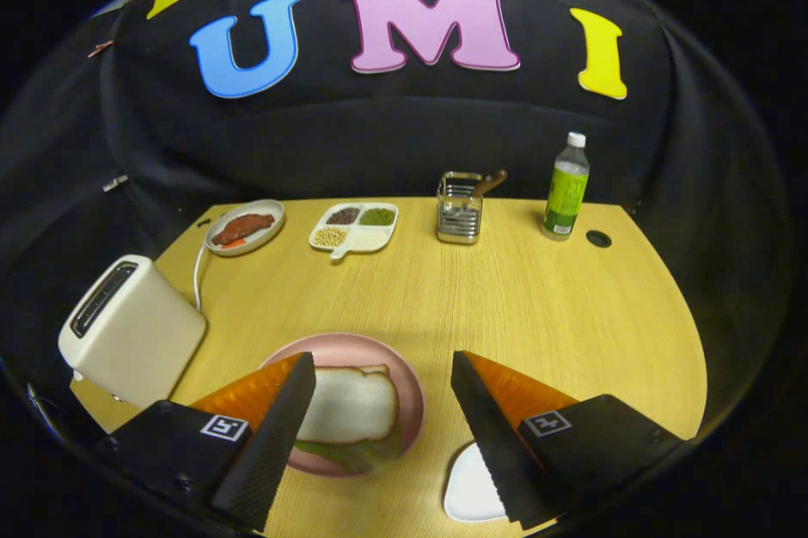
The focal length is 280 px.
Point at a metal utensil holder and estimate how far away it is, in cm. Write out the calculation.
Location: (460, 209)
Opposite edges: (437, 207), (482, 208)
Apparent size = sqrt((482 - 437)^2 + (208 - 207)^2) = 45 px
Actual size: about 7.3 cm
Distance = focal length * actual size / apparent size = 280 * 7.3 / 45 = 45.4 cm
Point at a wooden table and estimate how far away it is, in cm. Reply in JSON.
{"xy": [550, 308], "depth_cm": 32.8}
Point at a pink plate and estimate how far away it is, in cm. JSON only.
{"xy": [410, 381], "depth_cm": 26.7}
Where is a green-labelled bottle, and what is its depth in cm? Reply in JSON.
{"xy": [566, 187], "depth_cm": 37.1}
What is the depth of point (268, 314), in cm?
39.6
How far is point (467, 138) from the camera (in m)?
0.555
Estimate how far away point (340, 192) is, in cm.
70.8
